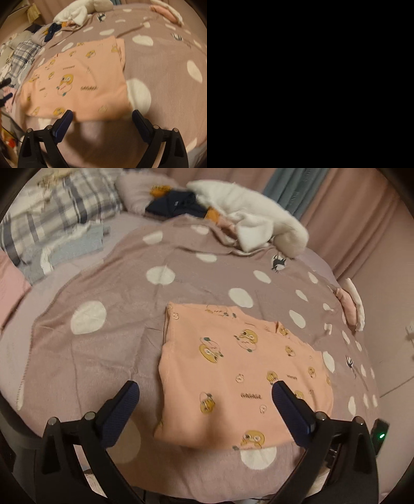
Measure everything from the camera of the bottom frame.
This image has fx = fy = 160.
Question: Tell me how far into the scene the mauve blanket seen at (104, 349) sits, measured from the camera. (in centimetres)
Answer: Approximately 18.5cm.

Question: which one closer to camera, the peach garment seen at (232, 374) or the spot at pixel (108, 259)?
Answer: The peach garment seen at (232, 374).

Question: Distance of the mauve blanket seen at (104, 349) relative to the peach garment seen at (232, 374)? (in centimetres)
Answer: Approximately 18.4cm.

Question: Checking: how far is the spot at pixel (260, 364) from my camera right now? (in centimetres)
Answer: Approximately 24.2cm.

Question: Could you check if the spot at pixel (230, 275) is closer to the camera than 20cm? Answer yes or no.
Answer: No.

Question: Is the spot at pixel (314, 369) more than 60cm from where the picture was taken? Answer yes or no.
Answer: No.

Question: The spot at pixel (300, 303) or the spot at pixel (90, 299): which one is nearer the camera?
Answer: The spot at pixel (90, 299).

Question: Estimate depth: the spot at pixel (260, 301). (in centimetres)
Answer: Approximately 38.2cm.

